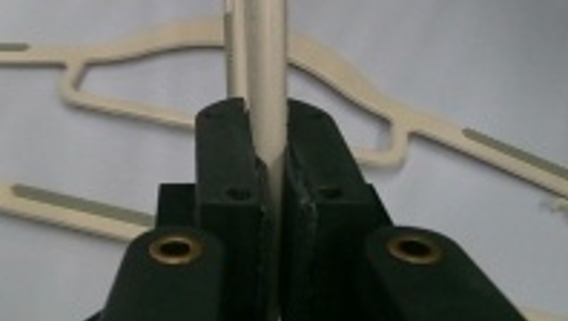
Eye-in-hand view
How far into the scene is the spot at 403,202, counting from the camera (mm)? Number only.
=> 263
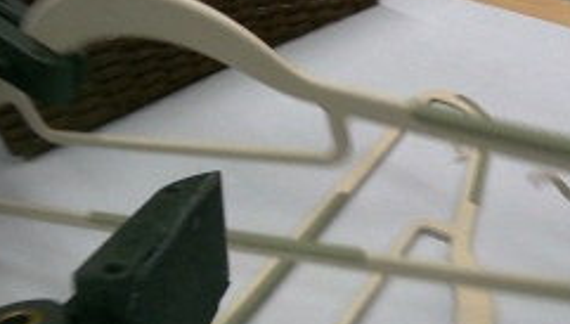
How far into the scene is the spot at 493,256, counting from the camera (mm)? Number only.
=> 262
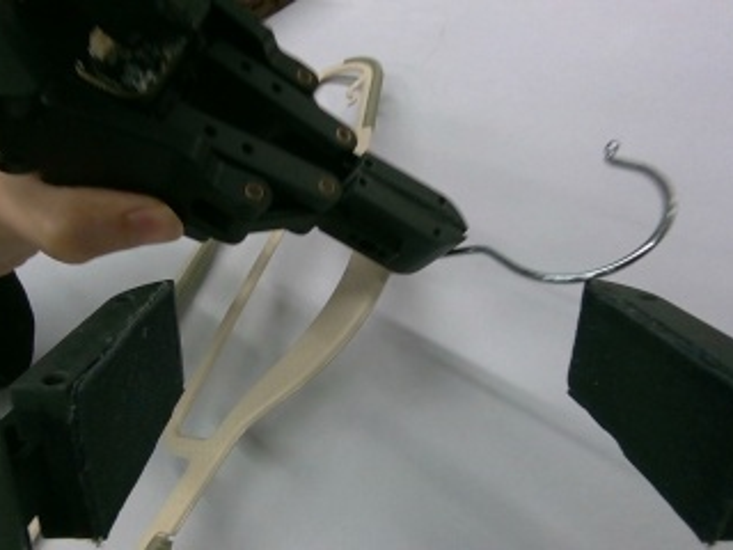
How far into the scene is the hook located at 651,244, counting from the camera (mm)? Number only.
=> 211
